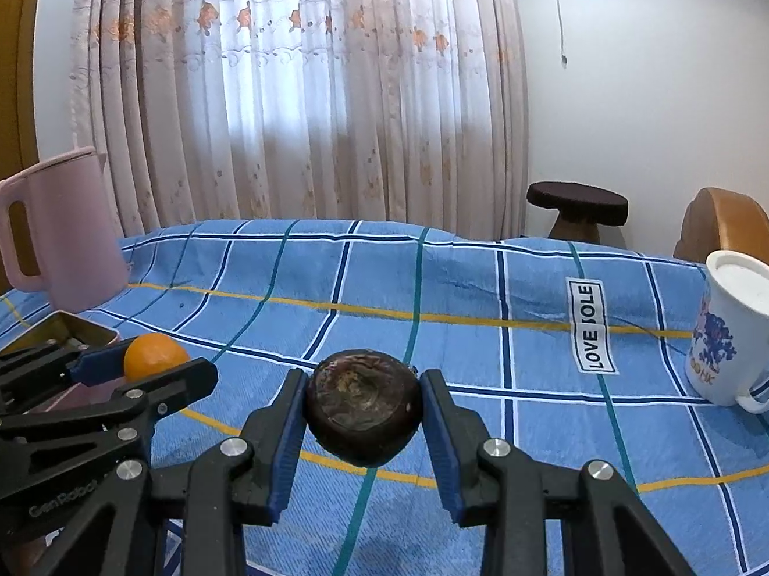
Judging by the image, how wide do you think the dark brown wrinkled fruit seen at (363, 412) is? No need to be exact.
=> 4 centimetres
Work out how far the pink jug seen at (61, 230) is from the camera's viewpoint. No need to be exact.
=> 34 centimetres
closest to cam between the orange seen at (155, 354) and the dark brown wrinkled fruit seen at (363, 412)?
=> the dark brown wrinkled fruit
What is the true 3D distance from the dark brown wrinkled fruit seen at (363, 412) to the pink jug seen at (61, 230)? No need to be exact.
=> 47 centimetres
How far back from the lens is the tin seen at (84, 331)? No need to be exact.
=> 27 centimetres
